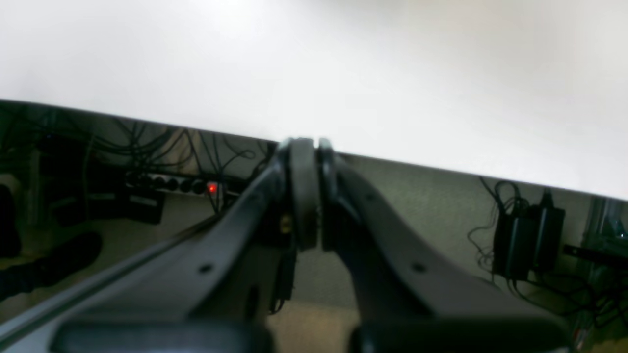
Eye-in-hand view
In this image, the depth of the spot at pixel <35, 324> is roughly 5.3 inches.
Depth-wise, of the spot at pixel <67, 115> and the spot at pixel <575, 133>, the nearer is the spot at pixel <575, 133>.
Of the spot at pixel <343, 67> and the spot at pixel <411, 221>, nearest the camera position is the spot at pixel <343, 67>.
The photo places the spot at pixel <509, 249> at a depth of 33.3 inches.
